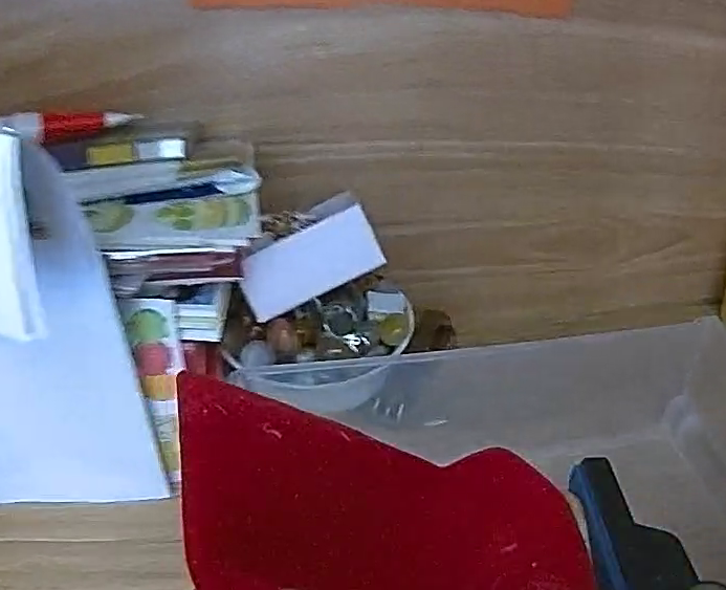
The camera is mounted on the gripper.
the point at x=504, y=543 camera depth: 9.1 centimeters
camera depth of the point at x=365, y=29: 32.6 centimeters
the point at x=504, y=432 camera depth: 34.1 centimeters
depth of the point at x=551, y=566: 8.7 centimeters
